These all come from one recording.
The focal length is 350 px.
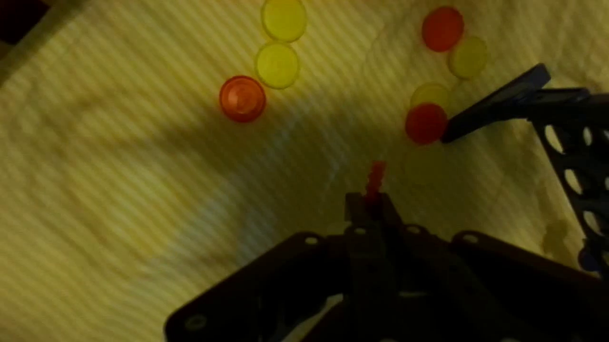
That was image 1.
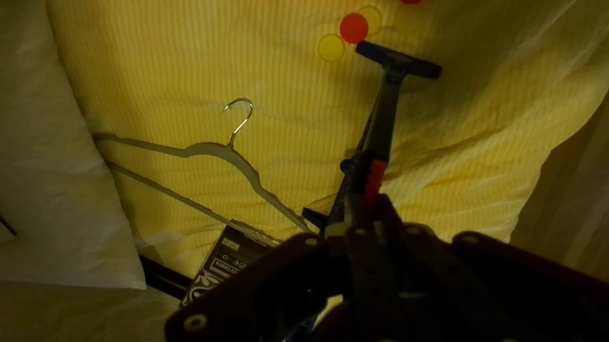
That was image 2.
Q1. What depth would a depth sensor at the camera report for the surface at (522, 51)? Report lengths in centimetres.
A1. 35.1

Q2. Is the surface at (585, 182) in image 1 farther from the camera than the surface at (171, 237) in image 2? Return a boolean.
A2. False

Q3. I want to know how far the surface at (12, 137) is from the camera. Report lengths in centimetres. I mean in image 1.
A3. 23.0

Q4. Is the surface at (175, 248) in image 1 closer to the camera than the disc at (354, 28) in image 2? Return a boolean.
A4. True

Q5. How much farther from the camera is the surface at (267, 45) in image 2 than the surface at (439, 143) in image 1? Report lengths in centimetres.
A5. 14.0

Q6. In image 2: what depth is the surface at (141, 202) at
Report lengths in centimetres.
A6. 60.1

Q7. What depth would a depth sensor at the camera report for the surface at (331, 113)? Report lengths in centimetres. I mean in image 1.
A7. 26.1

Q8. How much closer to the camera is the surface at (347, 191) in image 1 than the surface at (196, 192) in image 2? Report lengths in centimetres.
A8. 29.7

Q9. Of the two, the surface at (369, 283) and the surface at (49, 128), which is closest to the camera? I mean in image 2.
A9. surface at (369, 283)

